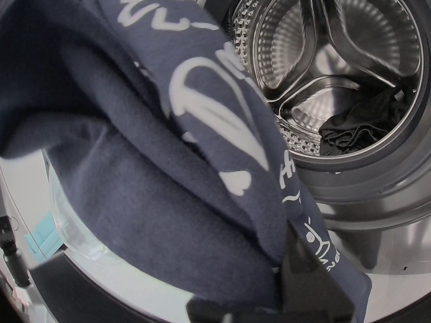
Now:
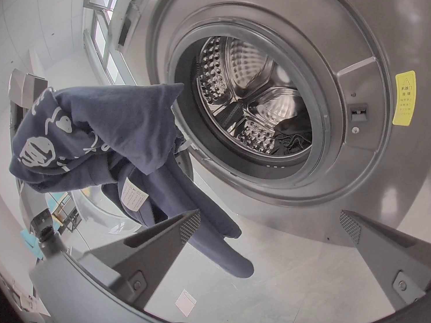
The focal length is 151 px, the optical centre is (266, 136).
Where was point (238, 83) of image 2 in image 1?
[266, 82]
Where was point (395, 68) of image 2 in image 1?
moved
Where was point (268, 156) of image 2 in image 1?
[328, 158]
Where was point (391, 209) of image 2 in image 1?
out of view
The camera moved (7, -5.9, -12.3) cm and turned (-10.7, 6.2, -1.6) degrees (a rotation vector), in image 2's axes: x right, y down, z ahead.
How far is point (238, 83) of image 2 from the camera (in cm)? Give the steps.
Match in image 1: (266, 82)
Lens distortion: small
Corrected for the turn = (266, 82) rotated by (10.7, -6.2, 1.6) degrees = (251, 47)
Parallax in y = 47 − 83 = -36 px
Pixels from centre = 47 − 136 = -89 px
Depth = (focal length × move down − pixels from centre × move ahead) ÷ parallax = (151 × (-5.9) − (-89) × (-12.3)) ÷ (-36) = (-890.9 − 1094.7) ÷ (-36) = -1985.6 ÷ (-36) = 55.2 cm
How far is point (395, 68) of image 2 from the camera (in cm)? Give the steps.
Match in image 1: it moved, so can't triangulate
Depth ≈ 9.8 cm
